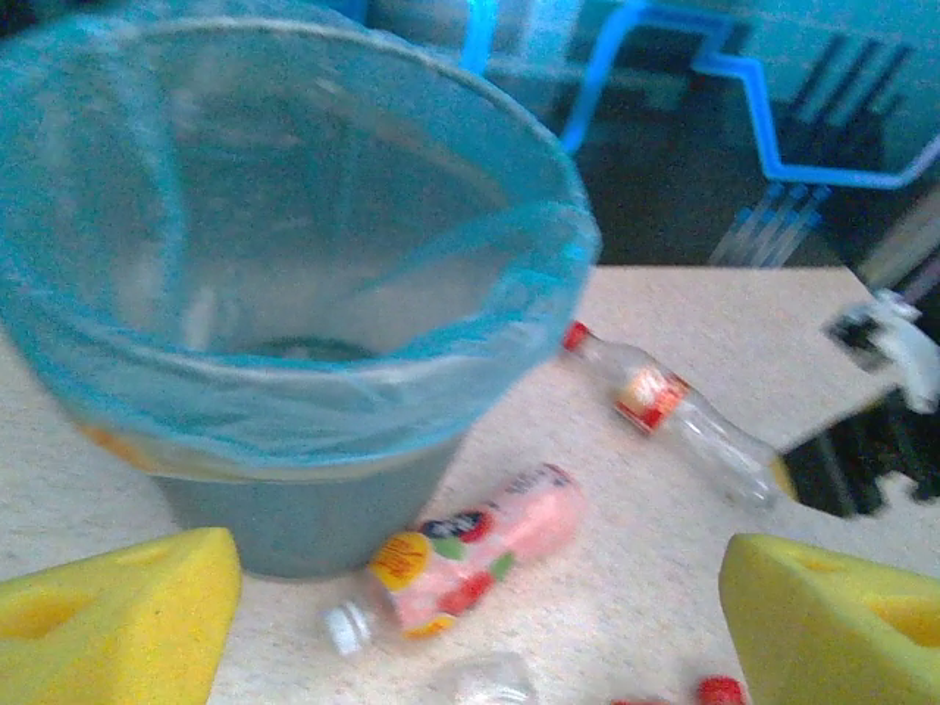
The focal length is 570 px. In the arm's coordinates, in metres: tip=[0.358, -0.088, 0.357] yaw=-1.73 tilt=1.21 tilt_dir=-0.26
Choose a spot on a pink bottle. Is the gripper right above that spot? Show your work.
Pink bottle: pixel (432, 572)
Going straight down, the gripper lands: below the picture
Gap right in the picture: about 0.037 m
Gap up in the picture: about 0.102 m
Picture right, in the arm's axes = (cos(yaw), sin(yaw)) = (cos(-1.73), sin(-1.73)) = (-0.159, -0.987)
Picture up, in the arm's axes = (-sin(yaw), cos(yaw)) = (0.987, -0.159)
Move = gap right * picture right + gap up * picture up = 0.037 * (-0.159, -0.987) + 0.102 * (0.987, -0.159) = (0.095, -0.053) m
Goal = tip + move = (0.358, -0.088) + (0.095, -0.053) = (0.453, -0.141) m
Length of the move = sqrt(0.095^2 + (-0.053)^2) = 0.109 m
Lined up (within 0.02 m)? 0.109 >= 0.02, so no
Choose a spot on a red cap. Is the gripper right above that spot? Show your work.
Red cap: pixel (720, 683)
Going straight down, the gripper lands: below the picture
Gap right in the picture: about 0.251 m
Gap up in the picture: about 0.056 m
Picture right, in the arm's axes = (cos(yaw), sin(yaw)) = (cos(-1.73), sin(-1.73)) = (-0.159, -0.987)
Picture up, in the arm's axes = (-sin(yaw), cos(yaw)) = (0.987, -0.159)
Move = gap right * picture right + gap up * picture up = 0.251 * (-0.159, -0.987) + 0.056 * (0.987, -0.159) = (0.015, -0.257) m
Goal = tip + move = (0.358, -0.088) + (0.015, -0.257) = (0.373, -0.345) m
Length of the move = sqrt(0.015^2 + (-0.257)^2) = 0.257 m
Lined up (within 0.02 m)? 0.257 >= 0.02, so no
